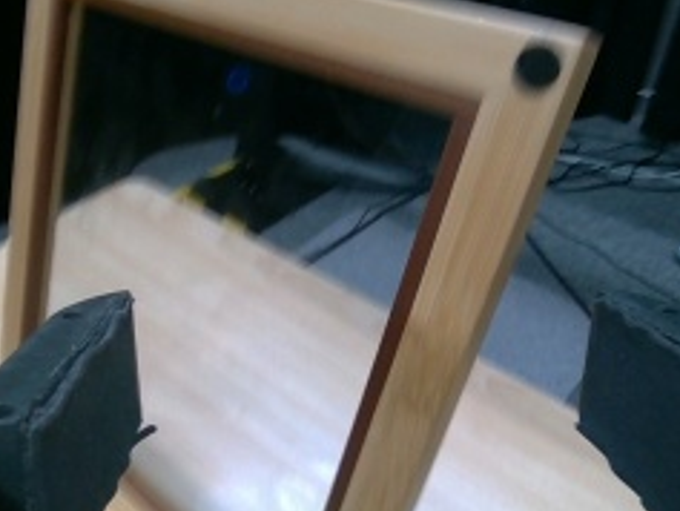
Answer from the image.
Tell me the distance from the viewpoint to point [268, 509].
223 mm

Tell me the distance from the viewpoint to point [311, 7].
176 mm

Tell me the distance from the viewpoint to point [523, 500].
350 mm

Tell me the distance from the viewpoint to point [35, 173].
271 mm

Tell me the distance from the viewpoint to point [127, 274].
261 mm

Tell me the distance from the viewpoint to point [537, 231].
1640 mm

